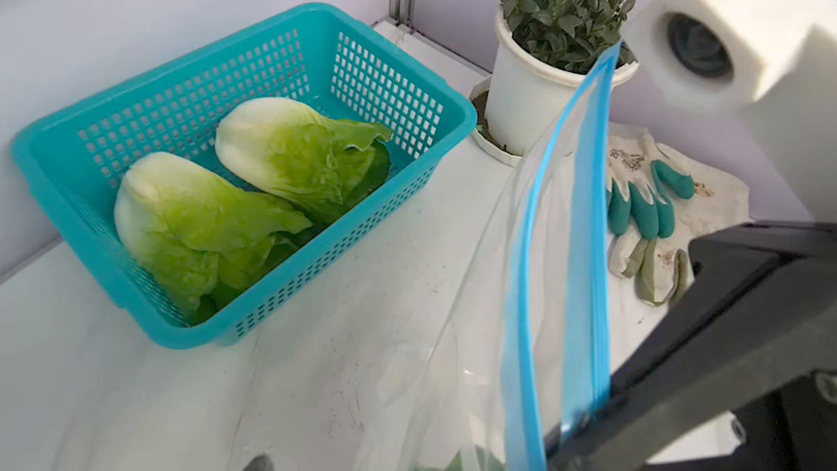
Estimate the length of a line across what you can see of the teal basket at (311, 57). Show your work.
True size ≈ 36.0 cm
Opposite edges: (89, 270), (375, 32)
Apparent size = sqrt((375 - 89)^2 + (270 - 32)^2) = 372 px
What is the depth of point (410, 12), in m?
0.77
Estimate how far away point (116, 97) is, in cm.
43.4
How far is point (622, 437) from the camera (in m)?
0.10
